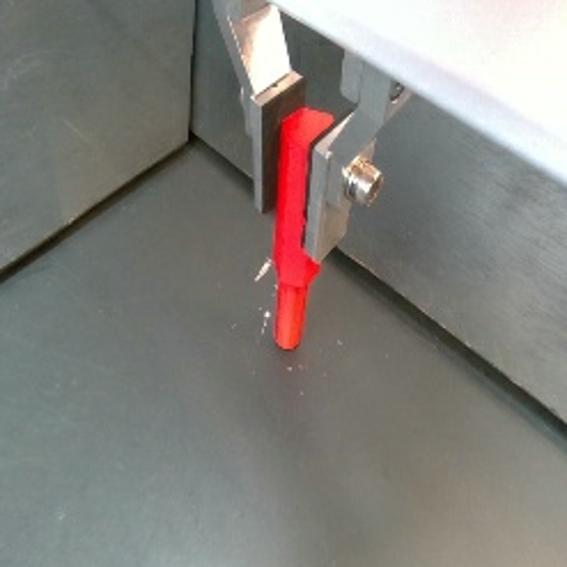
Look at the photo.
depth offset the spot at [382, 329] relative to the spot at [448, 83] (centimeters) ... 14.6
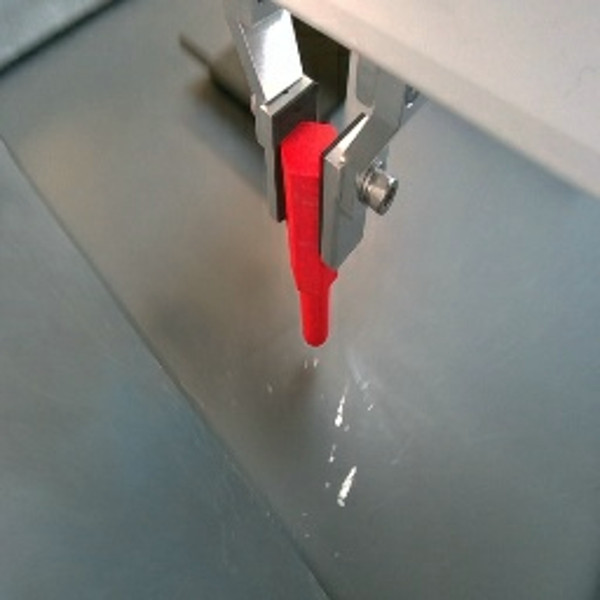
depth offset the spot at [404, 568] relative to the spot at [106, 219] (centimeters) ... -9.5
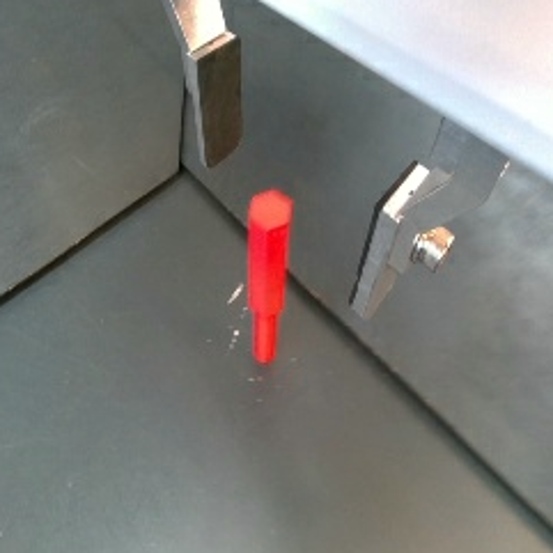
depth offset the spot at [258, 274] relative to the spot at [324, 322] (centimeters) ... -7.7
